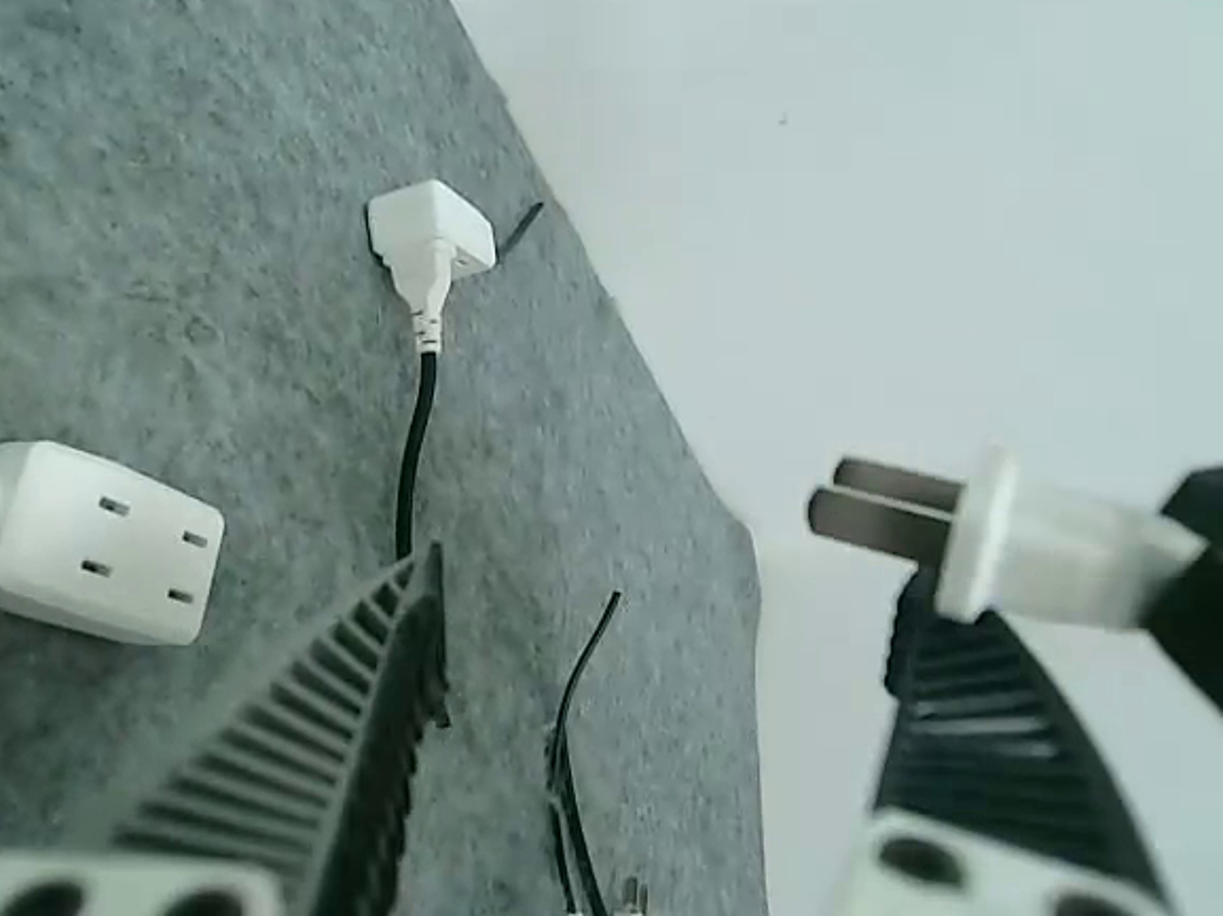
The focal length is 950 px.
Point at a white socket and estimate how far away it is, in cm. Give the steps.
Location: (70, 546)
Edges: (44, 623), (94, 455)
Apparent size = √((94 − 44)² + (623 − 455)²) = 175 px
Physical size ≈ 3.1 cm
Distance = focal length × physical size ÷ apparent size = 950 × 3.1 ÷ 175 = 16.8 cm
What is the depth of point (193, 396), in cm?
23.0
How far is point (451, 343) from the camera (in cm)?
37.1
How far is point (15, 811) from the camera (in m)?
0.169
